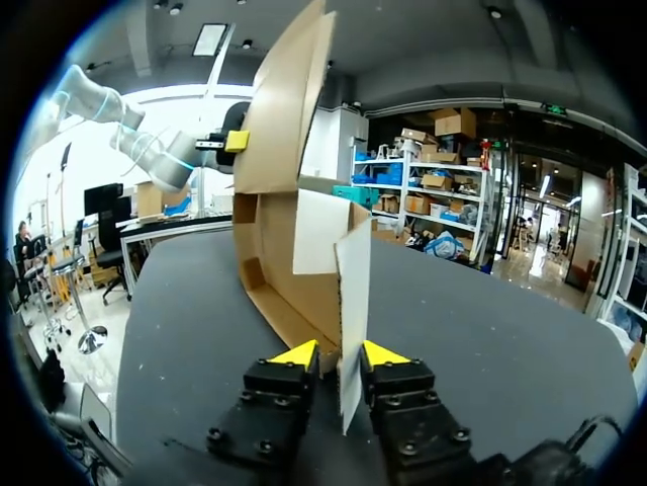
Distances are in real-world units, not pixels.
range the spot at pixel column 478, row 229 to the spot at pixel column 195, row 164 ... 2610 mm.
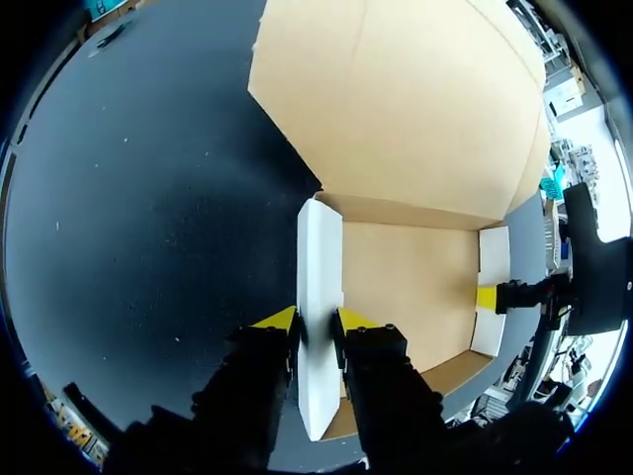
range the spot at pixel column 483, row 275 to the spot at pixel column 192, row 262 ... 254 mm.
